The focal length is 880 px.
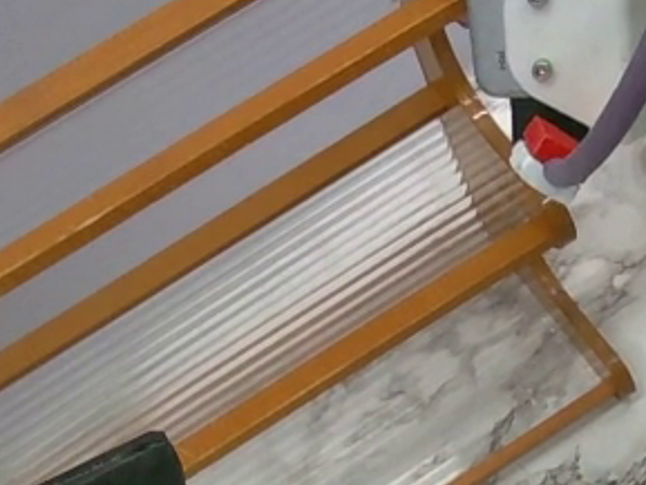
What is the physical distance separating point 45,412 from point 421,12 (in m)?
0.44

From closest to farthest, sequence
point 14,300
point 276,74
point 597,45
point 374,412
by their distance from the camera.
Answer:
1. point 597,45
2. point 276,74
3. point 14,300
4. point 374,412

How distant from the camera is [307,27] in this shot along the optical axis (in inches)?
17.01

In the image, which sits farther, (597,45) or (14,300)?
(14,300)

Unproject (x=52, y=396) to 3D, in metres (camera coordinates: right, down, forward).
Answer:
(-0.200, 0.117, 0.691)

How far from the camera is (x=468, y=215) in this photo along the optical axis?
0.67 m

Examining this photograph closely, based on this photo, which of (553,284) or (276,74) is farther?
(553,284)

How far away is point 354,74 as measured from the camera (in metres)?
0.39

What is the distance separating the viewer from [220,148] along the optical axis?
0.39 metres

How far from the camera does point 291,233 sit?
2.354 ft

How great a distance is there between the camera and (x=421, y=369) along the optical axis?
2.060 ft

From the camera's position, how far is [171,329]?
2.364ft

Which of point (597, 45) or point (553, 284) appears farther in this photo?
point (553, 284)

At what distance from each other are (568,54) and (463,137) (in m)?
0.31

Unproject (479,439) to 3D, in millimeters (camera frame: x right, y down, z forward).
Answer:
(106, 134, 582)

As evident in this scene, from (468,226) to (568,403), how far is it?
16.2 centimetres

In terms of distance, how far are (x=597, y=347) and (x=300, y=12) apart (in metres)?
0.28

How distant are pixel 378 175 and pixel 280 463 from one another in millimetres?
245

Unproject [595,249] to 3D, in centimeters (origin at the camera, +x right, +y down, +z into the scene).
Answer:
(20.1, 0.4, 63.0)

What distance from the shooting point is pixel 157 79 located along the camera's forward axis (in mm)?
447

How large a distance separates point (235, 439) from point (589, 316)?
0.904ft

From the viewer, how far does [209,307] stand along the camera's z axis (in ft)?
2.35

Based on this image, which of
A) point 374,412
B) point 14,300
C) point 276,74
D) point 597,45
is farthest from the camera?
point 374,412
